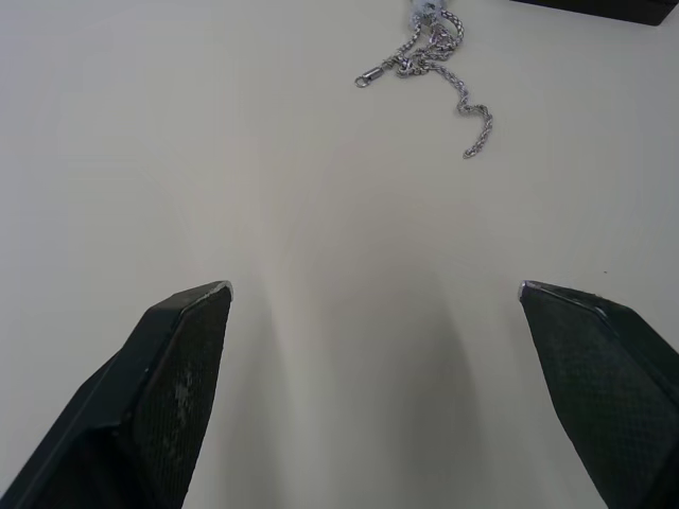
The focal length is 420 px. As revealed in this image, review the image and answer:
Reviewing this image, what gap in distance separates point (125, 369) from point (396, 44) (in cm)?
16.0

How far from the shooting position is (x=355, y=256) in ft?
0.439

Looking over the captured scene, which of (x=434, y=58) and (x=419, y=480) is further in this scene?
(x=434, y=58)

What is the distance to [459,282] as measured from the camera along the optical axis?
0.128 m

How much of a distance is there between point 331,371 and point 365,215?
52mm

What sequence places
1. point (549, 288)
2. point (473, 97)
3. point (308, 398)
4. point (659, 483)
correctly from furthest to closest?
1. point (473, 97)
2. point (308, 398)
3. point (549, 288)
4. point (659, 483)

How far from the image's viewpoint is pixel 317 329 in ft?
0.411

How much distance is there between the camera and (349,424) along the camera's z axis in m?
0.114

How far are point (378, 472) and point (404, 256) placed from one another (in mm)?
62

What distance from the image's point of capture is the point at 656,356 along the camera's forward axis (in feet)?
0.204

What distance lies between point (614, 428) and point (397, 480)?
0.059 m

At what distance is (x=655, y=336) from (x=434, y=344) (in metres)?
0.061

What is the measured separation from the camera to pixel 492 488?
10.2cm

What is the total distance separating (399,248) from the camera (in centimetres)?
13.4

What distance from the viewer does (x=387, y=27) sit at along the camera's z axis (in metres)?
0.174

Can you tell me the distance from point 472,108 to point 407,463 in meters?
0.124

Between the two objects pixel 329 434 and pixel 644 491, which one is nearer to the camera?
pixel 644 491

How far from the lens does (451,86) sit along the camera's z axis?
16.2 cm

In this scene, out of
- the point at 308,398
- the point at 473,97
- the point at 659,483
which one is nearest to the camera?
the point at 659,483

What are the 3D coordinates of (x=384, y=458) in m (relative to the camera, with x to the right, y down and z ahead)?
(0.012, 0.054, 0.110)

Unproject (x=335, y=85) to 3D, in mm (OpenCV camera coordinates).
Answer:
(-2, -67, 165)

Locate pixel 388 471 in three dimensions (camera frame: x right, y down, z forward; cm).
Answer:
(1.3, 5.7, 10.9)

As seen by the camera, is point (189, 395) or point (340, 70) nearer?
point (189, 395)
